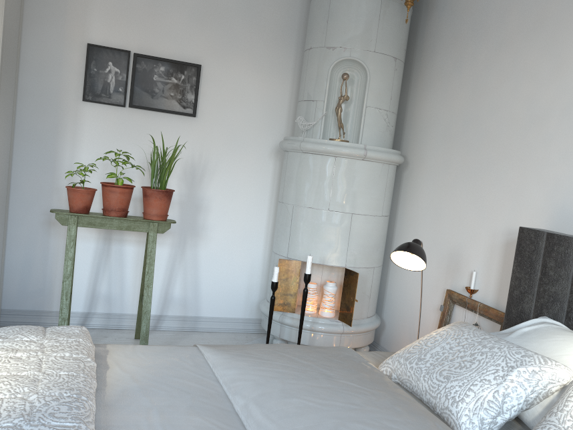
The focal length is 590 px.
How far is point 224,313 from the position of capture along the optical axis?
4071 mm

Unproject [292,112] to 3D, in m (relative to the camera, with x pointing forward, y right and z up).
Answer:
(4.04, 0.04, 0.70)

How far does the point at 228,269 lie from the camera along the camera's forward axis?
4041 mm

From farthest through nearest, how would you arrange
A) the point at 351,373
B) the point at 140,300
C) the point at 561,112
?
the point at 140,300
the point at 561,112
the point at 351,373

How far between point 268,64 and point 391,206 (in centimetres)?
124

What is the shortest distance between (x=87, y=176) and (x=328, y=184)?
4.96ft

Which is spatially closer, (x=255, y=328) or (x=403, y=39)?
(x=403, y=39)

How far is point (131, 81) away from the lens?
3.70 m

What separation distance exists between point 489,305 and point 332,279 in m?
1.09

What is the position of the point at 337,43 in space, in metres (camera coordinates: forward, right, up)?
(3.40, 0.29, 0.98)

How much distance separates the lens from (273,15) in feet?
12.9

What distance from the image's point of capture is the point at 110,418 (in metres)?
1.34

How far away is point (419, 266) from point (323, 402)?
1.19m

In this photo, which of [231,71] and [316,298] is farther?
[231,71]

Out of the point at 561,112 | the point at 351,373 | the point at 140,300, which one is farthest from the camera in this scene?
the point at 140,300

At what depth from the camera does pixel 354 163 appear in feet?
11.1

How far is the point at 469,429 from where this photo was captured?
4.87 ft

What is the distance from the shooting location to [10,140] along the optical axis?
338 centimetres

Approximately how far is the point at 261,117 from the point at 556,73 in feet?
6.44

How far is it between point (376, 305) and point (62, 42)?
256 cm

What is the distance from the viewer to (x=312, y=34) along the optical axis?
3.54m

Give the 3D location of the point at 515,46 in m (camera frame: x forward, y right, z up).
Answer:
(2.84, 1.10, 0.81)

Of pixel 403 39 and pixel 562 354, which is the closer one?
pixel 562 354
